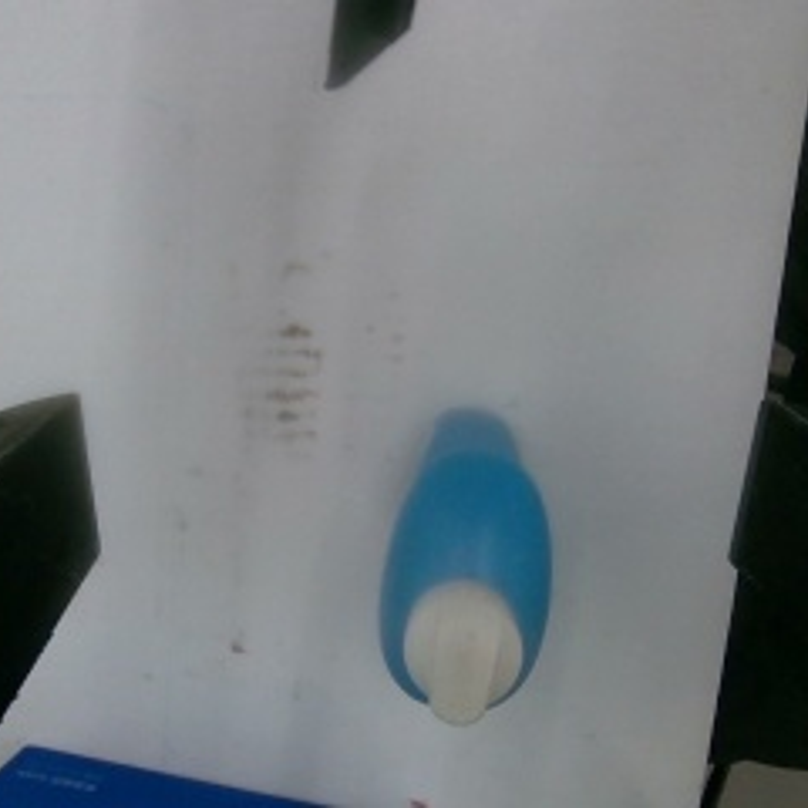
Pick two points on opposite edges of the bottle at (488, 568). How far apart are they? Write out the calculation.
True span ≈ 5.1 cm
Opposite edges: (385, 568), (550, 568)
Span in the image = 550 - 385 = 165 px
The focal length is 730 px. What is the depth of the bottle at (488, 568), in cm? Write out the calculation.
Depth = focal length × true span / span in the image = 730 × 5.1 / 165 = 22.6 cm
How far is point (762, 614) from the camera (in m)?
0.468
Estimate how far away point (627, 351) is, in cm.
36.6
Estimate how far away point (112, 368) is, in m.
0.406
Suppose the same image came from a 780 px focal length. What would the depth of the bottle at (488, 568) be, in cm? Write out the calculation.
Depth = focal length × true span / span in the image = 780 × 5.1 / 165 = 24.1 cm
